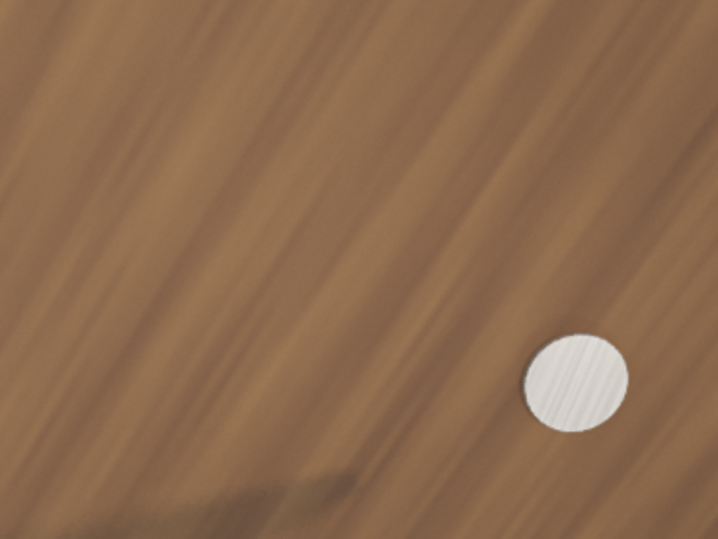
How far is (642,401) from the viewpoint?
0.741 ft

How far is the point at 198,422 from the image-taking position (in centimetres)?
21.5

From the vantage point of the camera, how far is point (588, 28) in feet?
0.662

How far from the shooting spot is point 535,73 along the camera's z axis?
0.666 ft

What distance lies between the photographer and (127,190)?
20.0 cm

